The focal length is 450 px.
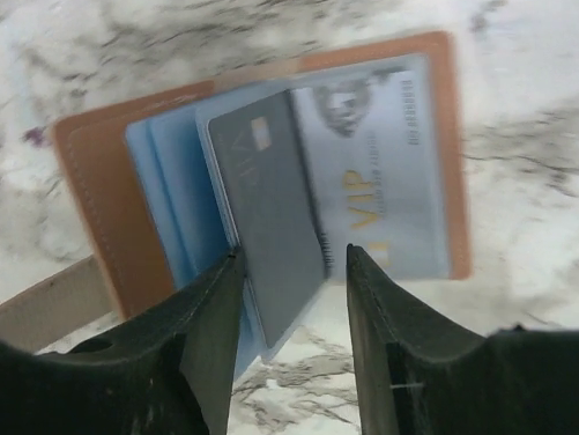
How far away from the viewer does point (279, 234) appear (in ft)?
0.563

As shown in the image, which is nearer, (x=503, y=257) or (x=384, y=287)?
(x=384, y=287)

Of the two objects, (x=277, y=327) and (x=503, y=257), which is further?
(x=503, y=257)

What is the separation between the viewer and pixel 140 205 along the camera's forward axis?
0.465 ft

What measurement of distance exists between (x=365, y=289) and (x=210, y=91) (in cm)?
12.0

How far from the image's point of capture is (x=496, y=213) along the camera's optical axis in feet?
0.631

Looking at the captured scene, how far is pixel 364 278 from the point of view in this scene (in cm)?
11.2

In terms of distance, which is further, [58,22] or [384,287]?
[58,22]

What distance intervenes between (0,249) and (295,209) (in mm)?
157

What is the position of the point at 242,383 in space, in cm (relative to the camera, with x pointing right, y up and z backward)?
(-2.5, -8.9, -24.9)

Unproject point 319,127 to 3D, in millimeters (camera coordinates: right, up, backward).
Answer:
(12, 37, -186)

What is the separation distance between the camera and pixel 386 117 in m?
0.181

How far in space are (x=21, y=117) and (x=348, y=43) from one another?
0.147 meters

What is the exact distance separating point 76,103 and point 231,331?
0.440 ft

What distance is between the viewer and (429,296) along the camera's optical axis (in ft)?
0.698

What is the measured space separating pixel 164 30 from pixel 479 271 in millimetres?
171

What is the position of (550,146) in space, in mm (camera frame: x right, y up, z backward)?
(107, 29, -178)

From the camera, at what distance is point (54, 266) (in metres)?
0.234

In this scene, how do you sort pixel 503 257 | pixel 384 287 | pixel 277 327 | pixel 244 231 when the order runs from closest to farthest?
pixel 384 287 < pixel 244 231 < pixel 277 327 < pixel 503 257

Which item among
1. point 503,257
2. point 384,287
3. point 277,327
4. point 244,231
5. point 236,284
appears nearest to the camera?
point 384,287

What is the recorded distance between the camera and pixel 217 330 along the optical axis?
106 mm

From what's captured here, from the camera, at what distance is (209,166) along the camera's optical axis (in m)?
0.139

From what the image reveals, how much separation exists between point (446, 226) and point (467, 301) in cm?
4.1
